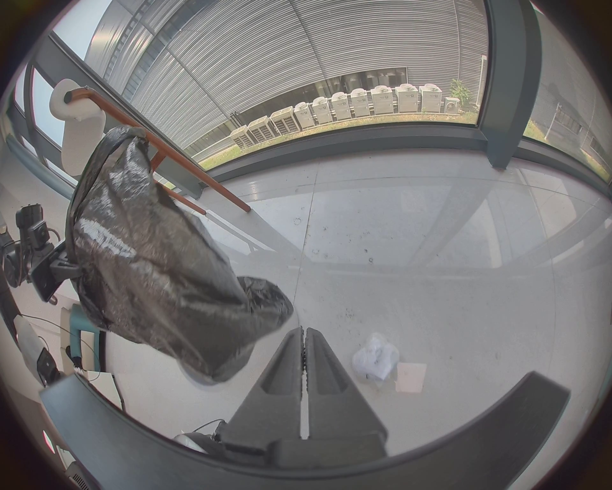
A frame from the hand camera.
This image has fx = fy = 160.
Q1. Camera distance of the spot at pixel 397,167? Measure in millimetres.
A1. 479 mm

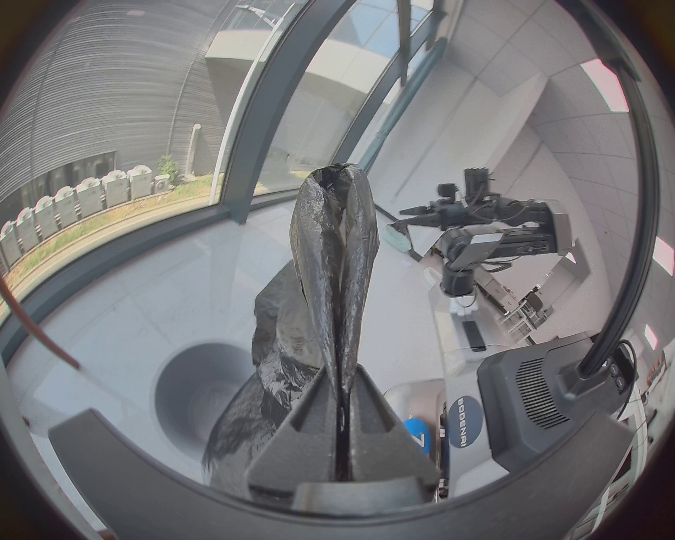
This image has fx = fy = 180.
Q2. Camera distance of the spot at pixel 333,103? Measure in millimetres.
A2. 1157 mm

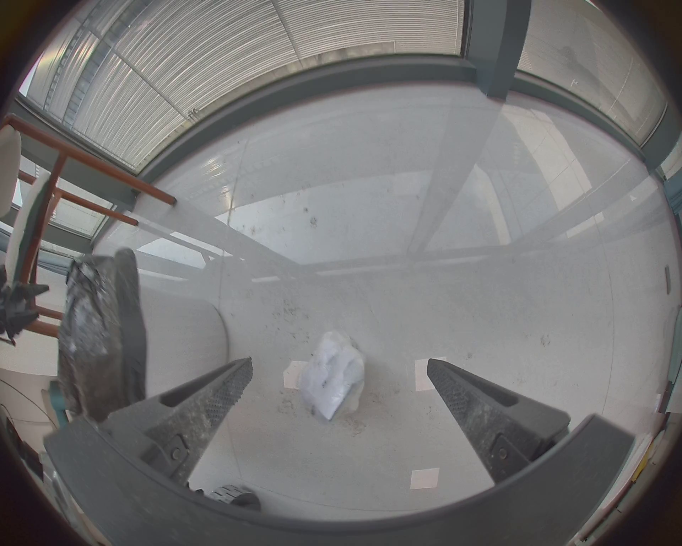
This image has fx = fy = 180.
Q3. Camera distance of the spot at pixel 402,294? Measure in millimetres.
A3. 242 mm

